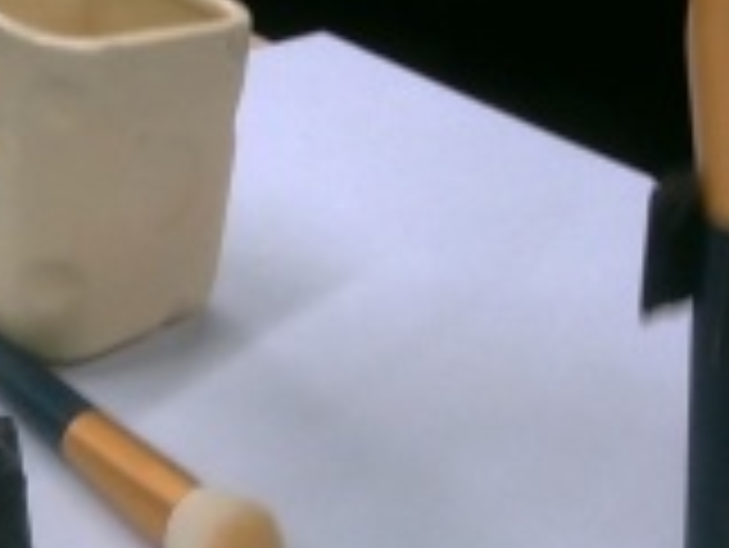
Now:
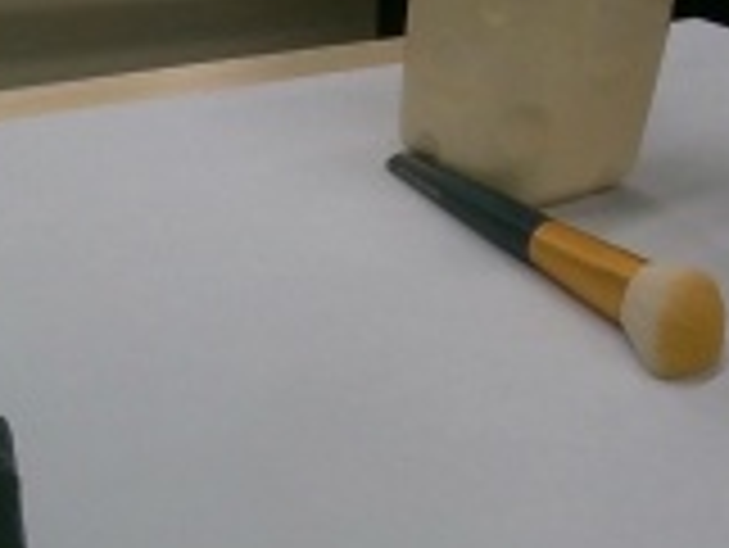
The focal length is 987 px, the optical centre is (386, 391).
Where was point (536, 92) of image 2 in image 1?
[65, 243]
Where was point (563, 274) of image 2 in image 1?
[104, 483]
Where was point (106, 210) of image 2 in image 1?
out of view
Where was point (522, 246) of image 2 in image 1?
[57, 440]
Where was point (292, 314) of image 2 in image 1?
out of view
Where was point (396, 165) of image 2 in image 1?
out of view
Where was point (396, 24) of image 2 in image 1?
out of view
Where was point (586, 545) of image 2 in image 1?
out of view
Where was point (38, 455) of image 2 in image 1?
out of view
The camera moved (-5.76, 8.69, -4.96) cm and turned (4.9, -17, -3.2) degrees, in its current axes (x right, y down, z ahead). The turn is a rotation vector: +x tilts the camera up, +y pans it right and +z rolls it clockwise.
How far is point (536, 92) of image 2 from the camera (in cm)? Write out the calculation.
In image 1: (65, 243)
Lens distortion: small
Corrected for the turn = (65, 243) rotated by (-4.9, 17, 3.2) degrees = (376, 325)
Parallax in y = 325 - 92 = 233 px
Pixels from centre = 325 - 391 = -66 px
Depth = (focal length * move down - pixels from centre * move ahead) / parallax = (987 * 8.69 - (-66) * (-4.96)) / 233 = (8577.03 - 327.36) / 233 = 8249.67 / 233 = 35.4 cm
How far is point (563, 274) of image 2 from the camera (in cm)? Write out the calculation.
In image 1: (104, 483)
Lens distortion: small
Corrected for the turn = (104, 483) rotated by (-4.9, 17, 3.2) degrees = (396, 557)
Parallax in y = 557 - 274 = 283 px
Pixels from centre = 557 - 391 = 166 px
Depth = (focal length * move down - pixels from centre * move ahead) / parallax = (987 * 8.69 - 166 * (-4.96)) / 283 = (8577.03 - (-823.36)) / 283 = 9400.39 / 283 = 33.2 cm
